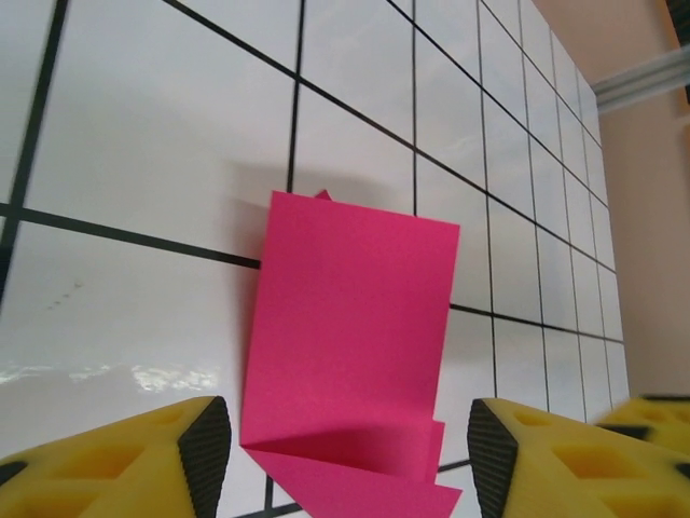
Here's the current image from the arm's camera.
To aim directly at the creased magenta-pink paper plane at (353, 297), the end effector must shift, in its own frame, down.
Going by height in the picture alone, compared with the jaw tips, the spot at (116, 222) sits higher.
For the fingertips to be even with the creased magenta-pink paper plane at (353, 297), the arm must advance 8.4 cm.
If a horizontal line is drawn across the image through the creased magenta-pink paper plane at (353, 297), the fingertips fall below it.
